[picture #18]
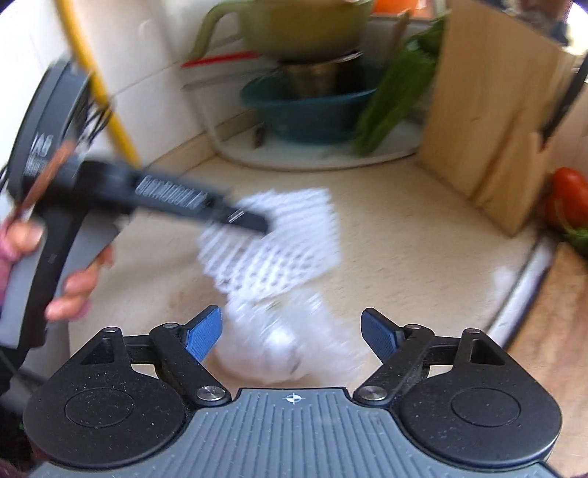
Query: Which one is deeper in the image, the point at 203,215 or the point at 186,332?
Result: the point at 203,215
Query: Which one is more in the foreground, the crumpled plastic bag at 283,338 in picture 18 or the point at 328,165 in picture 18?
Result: the crumpled plastic bag at 283,338 in picture 18
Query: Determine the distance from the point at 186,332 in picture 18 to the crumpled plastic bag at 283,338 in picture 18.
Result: 6.1 centimeters
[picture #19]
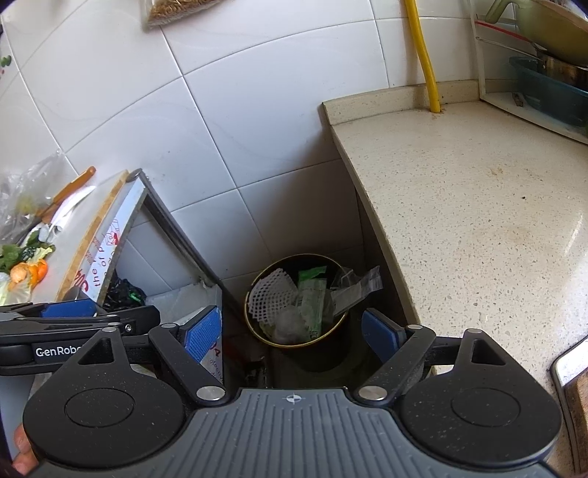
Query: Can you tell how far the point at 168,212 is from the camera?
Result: 54.4 centimeters
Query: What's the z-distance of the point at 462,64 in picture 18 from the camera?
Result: 17.1 centimeters
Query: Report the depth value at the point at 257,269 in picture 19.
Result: 72.0 centimeters
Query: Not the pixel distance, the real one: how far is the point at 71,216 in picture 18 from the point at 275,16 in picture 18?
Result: 27.8 centimeters
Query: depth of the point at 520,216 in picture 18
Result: 19.8 centimeters
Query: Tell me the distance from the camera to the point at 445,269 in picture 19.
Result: 20.6 centimeters
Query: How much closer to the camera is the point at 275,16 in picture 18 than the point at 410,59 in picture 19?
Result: 13.9 centimeters
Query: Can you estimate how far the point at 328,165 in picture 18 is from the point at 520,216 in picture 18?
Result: 22.7 centimeters
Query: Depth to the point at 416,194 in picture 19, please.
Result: 27.1 centimeters
